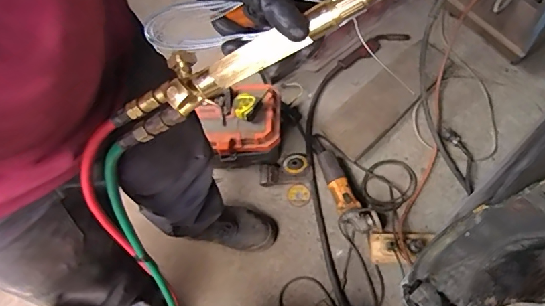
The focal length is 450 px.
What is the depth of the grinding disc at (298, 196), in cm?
131.8
